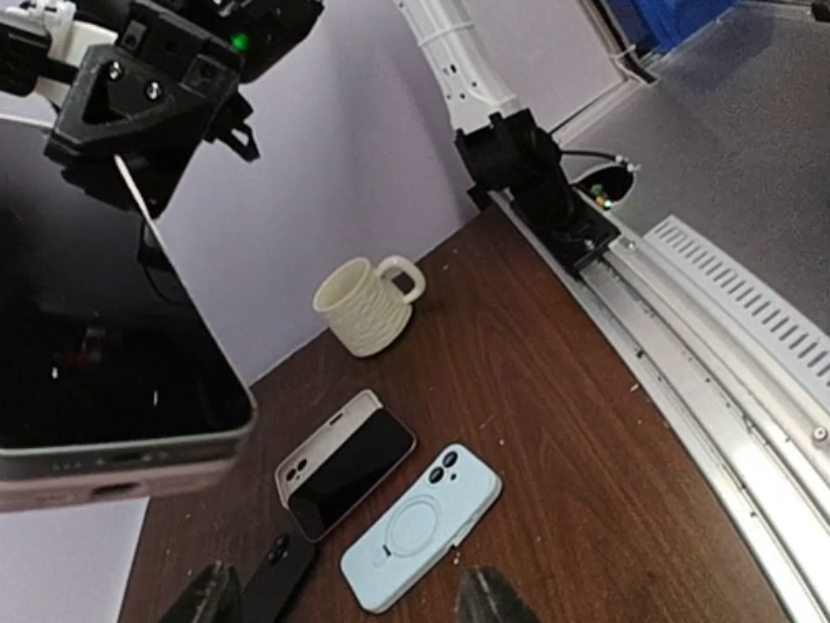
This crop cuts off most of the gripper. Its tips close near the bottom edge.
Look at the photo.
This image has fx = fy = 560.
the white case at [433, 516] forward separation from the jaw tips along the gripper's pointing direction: 25.2 cm
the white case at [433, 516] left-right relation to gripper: right
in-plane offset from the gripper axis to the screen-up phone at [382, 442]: right by 3.3 cm, down by 25.4 cm
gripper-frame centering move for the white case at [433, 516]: right by 6.8 cm, down by 23.9 cm
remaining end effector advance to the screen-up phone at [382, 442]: 36.9 cm
